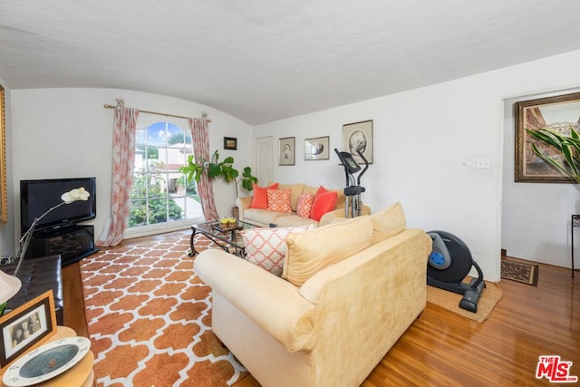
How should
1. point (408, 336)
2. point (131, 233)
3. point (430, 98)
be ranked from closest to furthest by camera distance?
point (408, 336)
point (430, 98)
point (131, 233)

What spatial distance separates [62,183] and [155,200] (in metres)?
1.48

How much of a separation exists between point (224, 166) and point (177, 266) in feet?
7.92

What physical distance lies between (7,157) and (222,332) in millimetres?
3654

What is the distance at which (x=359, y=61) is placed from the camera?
2.60 meters

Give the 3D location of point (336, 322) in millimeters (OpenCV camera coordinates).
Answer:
(213, 587, 1126)

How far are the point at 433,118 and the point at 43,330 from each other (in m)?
3.68

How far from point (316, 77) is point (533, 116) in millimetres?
2680

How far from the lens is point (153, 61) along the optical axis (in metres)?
2.85

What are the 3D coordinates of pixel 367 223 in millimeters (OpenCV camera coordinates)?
(496, 192, 1581)

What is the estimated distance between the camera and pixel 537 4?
1.69m

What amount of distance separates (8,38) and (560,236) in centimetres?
614

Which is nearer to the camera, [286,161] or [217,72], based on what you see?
[217,72]

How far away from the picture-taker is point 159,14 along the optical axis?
1.97 meters

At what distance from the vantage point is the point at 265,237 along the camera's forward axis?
1.44 m

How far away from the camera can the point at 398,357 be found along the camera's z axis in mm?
1609

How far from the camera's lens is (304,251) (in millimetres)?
1210

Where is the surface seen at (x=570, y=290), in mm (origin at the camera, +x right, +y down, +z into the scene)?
(2762, 955, 2430)

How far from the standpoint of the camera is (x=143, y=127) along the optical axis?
4336 millimetres

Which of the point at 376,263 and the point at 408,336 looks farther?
the point at 408,336

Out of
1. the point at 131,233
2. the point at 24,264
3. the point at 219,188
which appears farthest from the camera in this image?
the point at 219,188

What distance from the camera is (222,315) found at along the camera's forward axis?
5.18 feet

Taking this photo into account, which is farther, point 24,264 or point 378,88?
point 378,88
